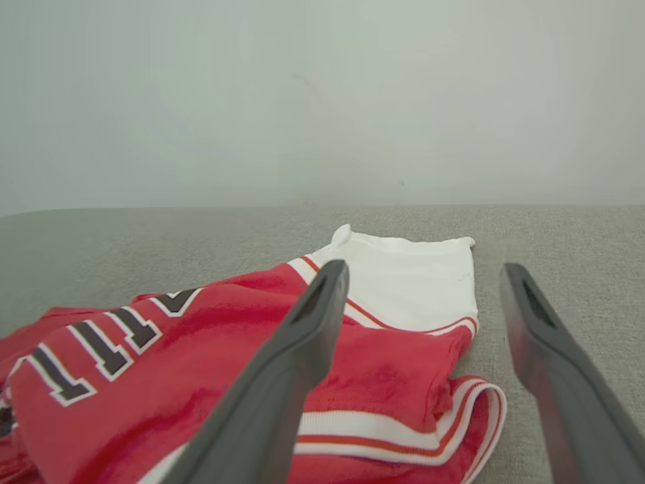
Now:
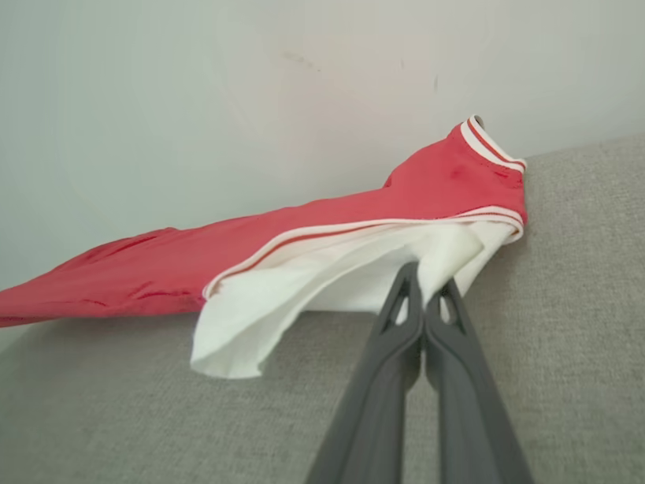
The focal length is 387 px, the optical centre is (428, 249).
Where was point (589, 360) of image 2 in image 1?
[501, 322]
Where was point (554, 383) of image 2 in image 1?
[480, 331]
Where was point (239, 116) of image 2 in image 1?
[229, 100]
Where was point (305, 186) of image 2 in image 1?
[272, 176]
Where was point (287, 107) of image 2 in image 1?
[278, 105]
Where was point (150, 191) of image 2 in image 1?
[109, 142]
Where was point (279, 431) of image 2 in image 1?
hidden
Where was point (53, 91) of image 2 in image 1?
[39, 23]
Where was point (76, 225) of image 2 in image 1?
[8, 155]
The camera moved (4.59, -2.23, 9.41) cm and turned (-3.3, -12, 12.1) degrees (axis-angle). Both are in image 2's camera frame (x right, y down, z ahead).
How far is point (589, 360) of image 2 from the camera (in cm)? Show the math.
Match in image 1: (501, 322)
Lens distortion: small
Corrected for the turn = (501, 322) rotated by (3.3, 12, -12.1) degrees = (601, 277)
Parallax in y = 277 − 360 = -83 px
Pixels from centre = 277 − 249 = 28 px
Depth = (focal length × move down − pixels from centre × move ahead) / parallax = (387 × (-2.23) − 28 × 9.41) / (-83) = (-863.01 − 263.48) / (-83) = -1126.49 / (-83) = 13.6 cm
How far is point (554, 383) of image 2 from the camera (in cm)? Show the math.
Match in image 1: (480, 331)
Lens distortion: small
Corrected for the turn = (480, 331) rotated by (3.3, 12, -12.1) degrees = (579, 290)
Parallax in y = 290 − 383 = -93 px
Pixels from centre = 290 − 249 = 41 px
Depth = (focal length × move down − pixels from centre × move ahead) / parallax = (387 × (-2.23) − 41 × 9.41) / (-93) = (-863.01 − 385.81) / (-93) = -1248.82 / (-93) = 13.4 cm
